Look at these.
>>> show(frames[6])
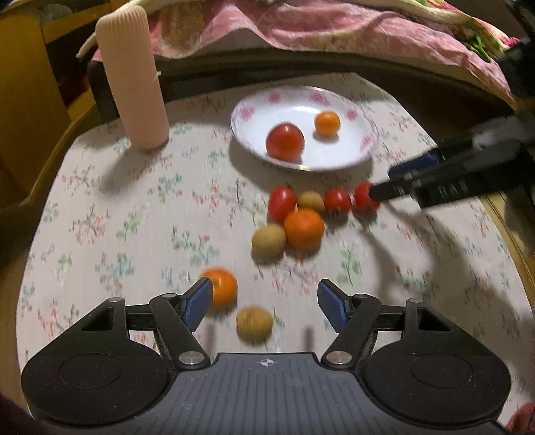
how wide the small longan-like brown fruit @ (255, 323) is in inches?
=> Just about 1.1 inches.
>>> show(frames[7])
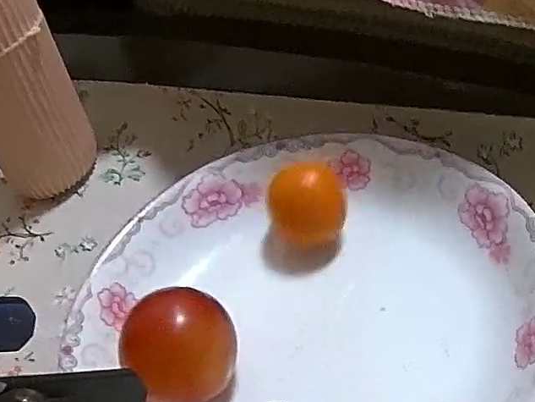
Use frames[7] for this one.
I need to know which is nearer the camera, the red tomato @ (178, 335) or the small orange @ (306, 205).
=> Going with the red tomato.
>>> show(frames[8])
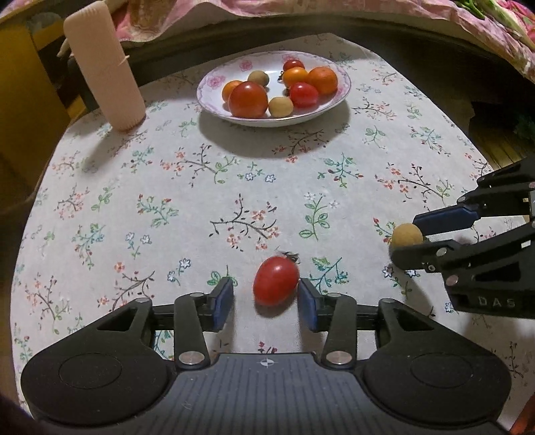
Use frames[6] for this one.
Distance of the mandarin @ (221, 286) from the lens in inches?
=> About 7.0 inches from the camera.
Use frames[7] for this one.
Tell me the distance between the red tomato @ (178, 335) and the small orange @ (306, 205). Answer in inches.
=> That's roughly 2.9 inches.
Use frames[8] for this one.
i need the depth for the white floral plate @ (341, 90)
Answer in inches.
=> The depth is 9.6 inches.
